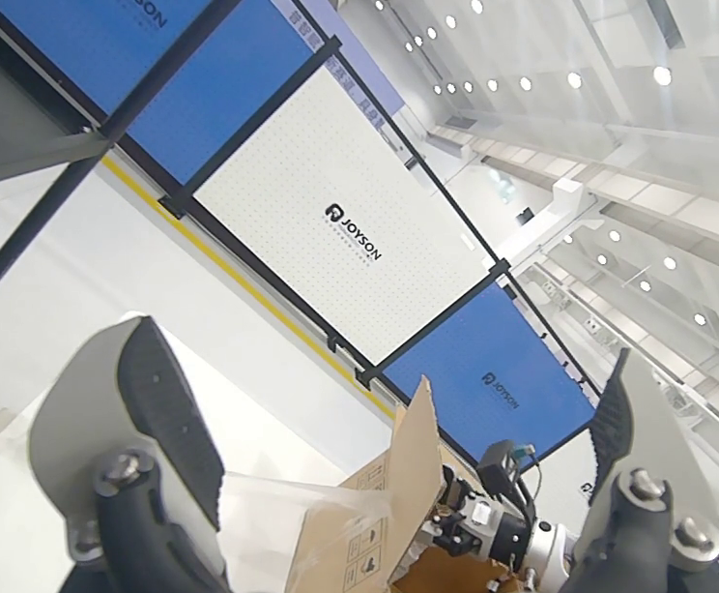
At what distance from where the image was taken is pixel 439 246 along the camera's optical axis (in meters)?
2.665

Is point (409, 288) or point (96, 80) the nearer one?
point (96, 80)

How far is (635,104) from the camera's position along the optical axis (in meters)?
6.303

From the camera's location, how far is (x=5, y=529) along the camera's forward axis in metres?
0.354

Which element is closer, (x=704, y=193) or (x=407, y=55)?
(x=704, y=193)

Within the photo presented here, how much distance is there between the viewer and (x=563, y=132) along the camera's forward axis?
733.3 cm

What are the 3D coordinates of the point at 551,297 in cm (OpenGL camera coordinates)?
(280.8, -1.3, -658.6)

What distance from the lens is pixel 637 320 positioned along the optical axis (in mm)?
6938

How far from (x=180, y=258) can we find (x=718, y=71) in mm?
6182

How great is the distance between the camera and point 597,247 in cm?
712.7

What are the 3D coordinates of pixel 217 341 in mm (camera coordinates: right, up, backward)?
(-595, -194, -1975)

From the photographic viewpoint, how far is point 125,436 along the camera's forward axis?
0.082 metres

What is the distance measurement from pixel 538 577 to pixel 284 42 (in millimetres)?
2378

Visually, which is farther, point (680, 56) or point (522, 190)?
point (522, 190)

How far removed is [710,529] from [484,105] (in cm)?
828.5

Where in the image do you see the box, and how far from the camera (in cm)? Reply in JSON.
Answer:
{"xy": [342, 543], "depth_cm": 49.9}

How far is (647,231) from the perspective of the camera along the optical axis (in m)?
6.396

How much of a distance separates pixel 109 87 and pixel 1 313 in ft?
4.768
